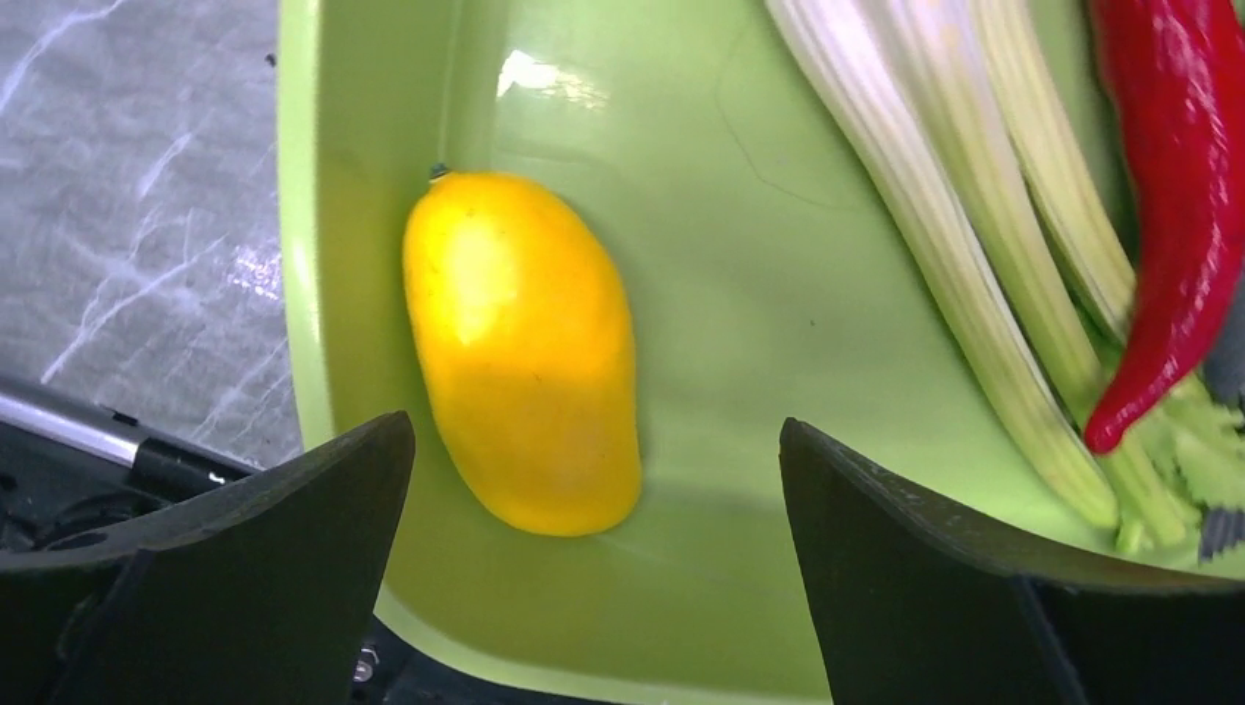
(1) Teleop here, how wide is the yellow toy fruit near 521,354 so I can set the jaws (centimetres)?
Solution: 6.0 centimetres
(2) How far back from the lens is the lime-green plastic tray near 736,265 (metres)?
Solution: 0.219 metres
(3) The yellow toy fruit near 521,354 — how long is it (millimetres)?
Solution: 110 millimetres
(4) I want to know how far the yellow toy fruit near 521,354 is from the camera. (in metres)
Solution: 0.166 metres
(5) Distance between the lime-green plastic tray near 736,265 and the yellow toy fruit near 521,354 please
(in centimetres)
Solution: 9.0 centimetres
